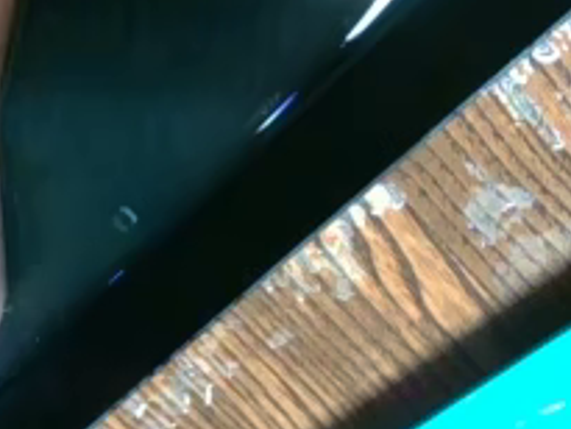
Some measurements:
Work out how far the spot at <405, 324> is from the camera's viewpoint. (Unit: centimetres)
24.8
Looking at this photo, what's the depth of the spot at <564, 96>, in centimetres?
22.3
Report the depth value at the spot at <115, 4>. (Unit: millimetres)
195
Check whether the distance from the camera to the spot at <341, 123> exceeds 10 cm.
yes
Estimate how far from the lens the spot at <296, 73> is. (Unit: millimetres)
207
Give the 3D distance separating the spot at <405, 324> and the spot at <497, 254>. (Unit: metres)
0.031
